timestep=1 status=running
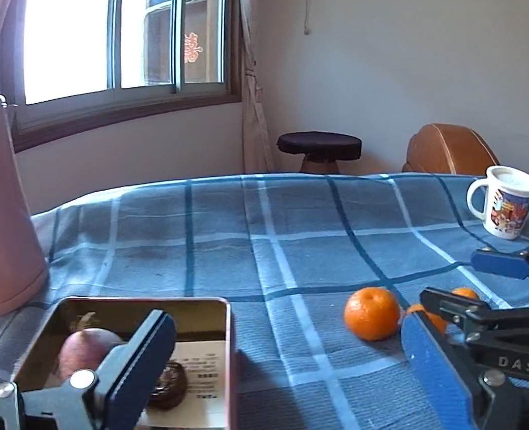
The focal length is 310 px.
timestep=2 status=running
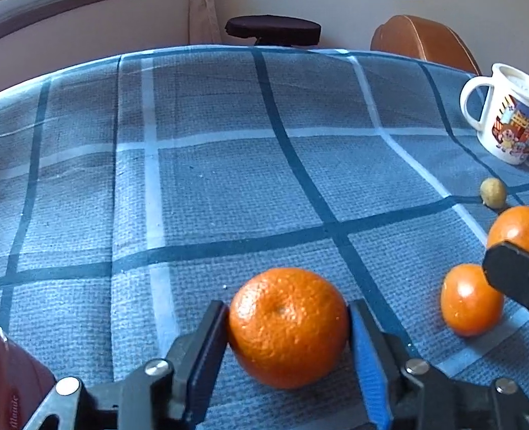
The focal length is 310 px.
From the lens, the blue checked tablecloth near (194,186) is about 20.1 cm away.
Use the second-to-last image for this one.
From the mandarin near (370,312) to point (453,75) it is 250.7 cm.
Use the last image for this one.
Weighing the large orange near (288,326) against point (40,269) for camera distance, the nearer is the large orange near (288,326).
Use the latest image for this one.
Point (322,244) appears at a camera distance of 17.8 cm.
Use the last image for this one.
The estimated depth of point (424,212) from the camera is 20.0 cm.
